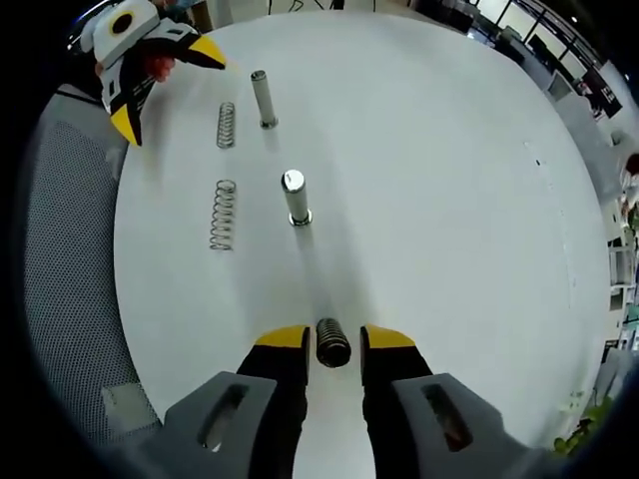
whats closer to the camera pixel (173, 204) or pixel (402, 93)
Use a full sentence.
Looking at pixel (173, 204) and pixel (402, 93), the camera sits closer to pixel (173, 204).
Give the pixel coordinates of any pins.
(262, 98)
